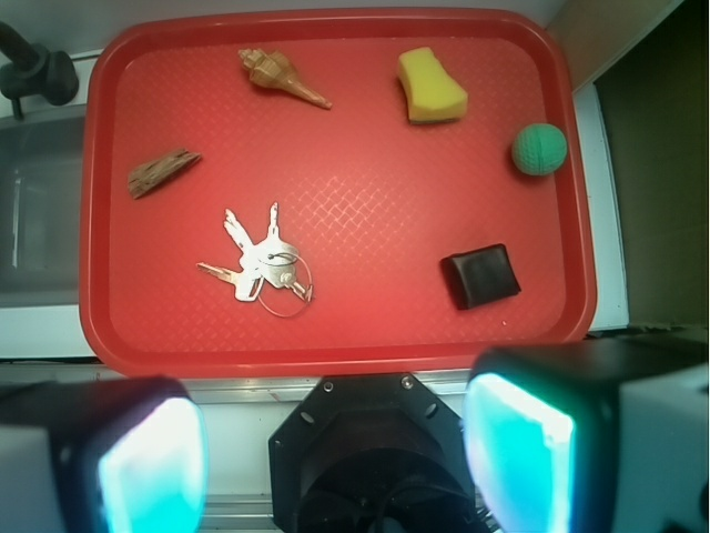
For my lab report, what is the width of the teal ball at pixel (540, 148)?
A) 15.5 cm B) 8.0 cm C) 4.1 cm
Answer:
C)
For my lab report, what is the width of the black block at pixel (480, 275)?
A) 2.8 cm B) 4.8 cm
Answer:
B)
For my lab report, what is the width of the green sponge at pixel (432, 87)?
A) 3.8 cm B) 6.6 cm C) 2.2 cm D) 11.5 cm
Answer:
A)
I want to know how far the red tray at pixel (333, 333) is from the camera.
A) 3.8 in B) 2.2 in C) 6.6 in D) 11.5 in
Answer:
D)
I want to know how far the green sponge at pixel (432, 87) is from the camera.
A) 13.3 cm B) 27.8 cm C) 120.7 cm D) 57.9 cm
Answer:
B)
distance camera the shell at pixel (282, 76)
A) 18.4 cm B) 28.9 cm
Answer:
B)
